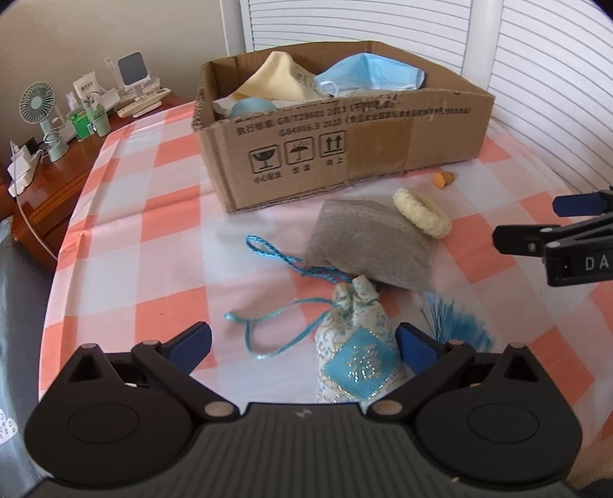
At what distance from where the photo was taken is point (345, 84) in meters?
0.27

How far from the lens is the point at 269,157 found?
18.4 centimetres

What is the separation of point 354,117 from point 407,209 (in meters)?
0.07

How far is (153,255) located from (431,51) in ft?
1.82

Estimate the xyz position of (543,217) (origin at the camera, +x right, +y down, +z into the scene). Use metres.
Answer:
(0.225, -0.038, 0.197)

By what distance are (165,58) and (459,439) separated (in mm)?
1020

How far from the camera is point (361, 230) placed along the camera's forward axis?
17.4 cm

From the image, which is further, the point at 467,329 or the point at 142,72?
the point at 142,72

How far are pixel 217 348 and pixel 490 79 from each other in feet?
1.67

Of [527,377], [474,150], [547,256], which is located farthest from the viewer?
[474,150]

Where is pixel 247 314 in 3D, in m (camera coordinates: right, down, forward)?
(-0.034, 0.034, 0.166)

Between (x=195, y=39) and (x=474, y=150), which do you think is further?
(x=195, y=39)

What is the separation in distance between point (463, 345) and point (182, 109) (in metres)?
0.44

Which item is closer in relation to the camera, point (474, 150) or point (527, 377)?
point (527, 377)

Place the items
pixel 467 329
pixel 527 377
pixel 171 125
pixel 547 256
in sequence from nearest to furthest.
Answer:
pixel 527 377, pixel 547 256, pixel 467 329, pixel 171 125

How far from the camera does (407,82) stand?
0.26 meters

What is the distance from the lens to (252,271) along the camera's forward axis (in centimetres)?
18.5

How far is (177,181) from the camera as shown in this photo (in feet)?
0.82

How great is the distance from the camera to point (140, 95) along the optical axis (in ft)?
1.78

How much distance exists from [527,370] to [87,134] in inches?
31.53

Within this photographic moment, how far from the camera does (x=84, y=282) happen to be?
18.2 centimetres

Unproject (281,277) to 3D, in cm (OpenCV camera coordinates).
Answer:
(-1.5, 1.2, 18.0)

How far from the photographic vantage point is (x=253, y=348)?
0.504 ft
